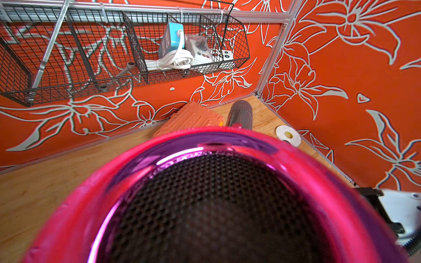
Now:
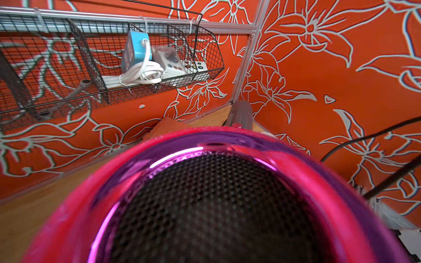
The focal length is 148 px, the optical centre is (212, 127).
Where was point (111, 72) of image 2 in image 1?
[150, 57]
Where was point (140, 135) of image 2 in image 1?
[168, 114]
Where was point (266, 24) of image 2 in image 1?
[302, 12]
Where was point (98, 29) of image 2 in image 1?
[143, 19]
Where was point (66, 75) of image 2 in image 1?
[117, 57]
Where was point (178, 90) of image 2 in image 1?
[205, 76]
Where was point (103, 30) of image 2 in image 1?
[147, 20]
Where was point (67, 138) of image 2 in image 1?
[113, 110]
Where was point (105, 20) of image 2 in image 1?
[149, 11]
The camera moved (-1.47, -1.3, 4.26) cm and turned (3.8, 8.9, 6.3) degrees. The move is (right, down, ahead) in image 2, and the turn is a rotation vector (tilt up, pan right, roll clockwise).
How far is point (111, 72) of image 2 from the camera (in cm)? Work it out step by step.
In image 1: (150, 57)
Lens distortion: small
Corrected for the turn = (150, 57) rotated by (-3.8, -8.9, -6.3) degrees = (116, 72)
Shift in x = 116 - 111 = 5 px, too small to triangulate
Estimated depth ≈ 41.2 cm
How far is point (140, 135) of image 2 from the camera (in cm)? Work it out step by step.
In image 1: (168, 114)
Lens distortion: small
Corrected for the turn = (168, 114) rotated by (-3.8, -8.9, -6.3) degrees = (141, 130)
Shift in y = 130 - 135 = -5 px, too small to triangulate
Estimated depth ≈ 59.7 cm
